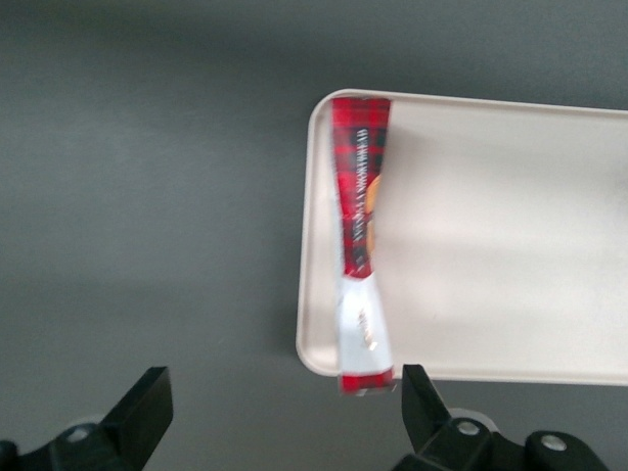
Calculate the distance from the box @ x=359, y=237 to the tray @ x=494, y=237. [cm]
14.0 cm
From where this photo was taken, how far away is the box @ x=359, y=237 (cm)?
33.9 cm
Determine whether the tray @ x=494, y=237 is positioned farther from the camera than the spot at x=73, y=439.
yep
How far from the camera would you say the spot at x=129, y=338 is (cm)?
37.8 cm
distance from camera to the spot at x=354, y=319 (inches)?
13.5 in
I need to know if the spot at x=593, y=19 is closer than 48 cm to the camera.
yep
